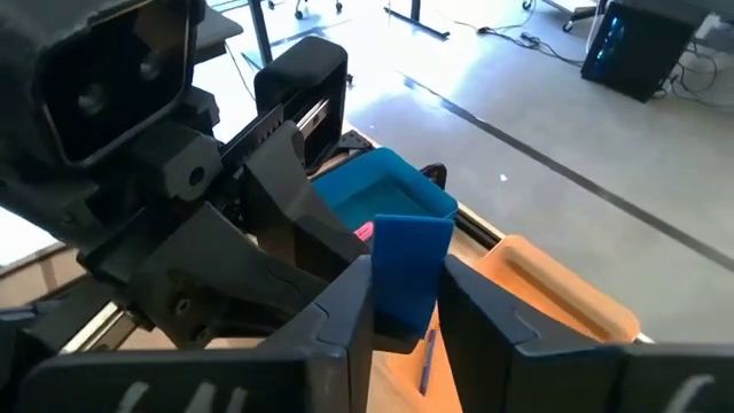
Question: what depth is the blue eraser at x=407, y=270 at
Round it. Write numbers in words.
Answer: Ten centimetres.

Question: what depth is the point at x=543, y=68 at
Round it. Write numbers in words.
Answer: Two hundred eighty-eight centimetres.

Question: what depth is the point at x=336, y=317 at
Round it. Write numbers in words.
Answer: Seven centimetres.

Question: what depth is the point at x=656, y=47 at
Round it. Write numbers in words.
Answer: Two hundred thirty-seven centimetres.

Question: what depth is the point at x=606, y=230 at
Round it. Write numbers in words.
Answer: One hundred eighty-one centimetres.

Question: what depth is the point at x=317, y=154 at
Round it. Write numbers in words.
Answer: Eighteen centimetres.

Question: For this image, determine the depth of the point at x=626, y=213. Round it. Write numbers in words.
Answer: One hundred eighty-eight centimetres.

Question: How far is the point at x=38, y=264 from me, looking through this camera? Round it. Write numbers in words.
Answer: Fifty-five centimetres.

